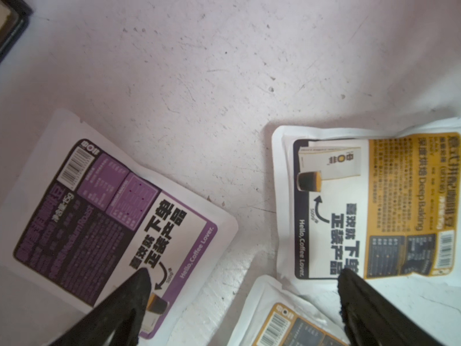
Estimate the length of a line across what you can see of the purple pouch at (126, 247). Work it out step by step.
Real span ~ 12.9 cm
Edges: (18, 179), (197, 293)
Apparent span = sqrt((197 - 18)**2 + (293 - 179)**2) = 212 px
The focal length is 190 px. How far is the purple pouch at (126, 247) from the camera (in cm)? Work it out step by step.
Distance = focal length * real span / apparent span = 190 * 12.9 / 212 = 11.6 cm
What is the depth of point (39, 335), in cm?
12.8
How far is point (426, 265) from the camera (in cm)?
11.3
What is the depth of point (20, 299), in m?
0.13
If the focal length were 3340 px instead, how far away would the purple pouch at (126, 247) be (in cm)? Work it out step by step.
Distance = focal length * real span / apparent span = 3340 * 12.9 / 212 = 203.2 cm
